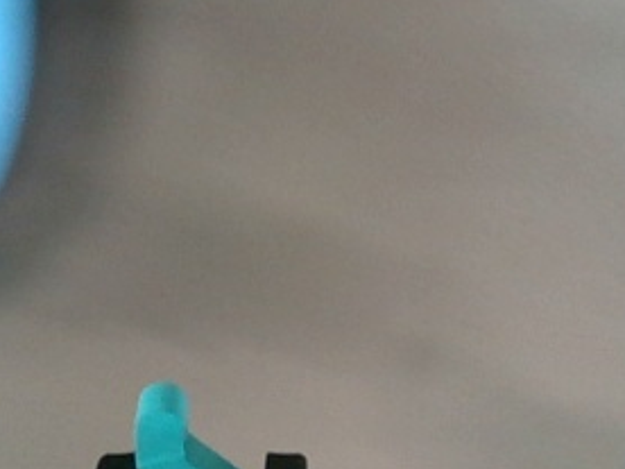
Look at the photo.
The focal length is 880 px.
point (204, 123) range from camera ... 21.3 centimetres
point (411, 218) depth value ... 21.4 centimetres
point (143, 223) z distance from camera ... 22.6 centimetres
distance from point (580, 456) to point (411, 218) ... 7.7 centimetres
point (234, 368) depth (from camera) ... 23.9 centimetres
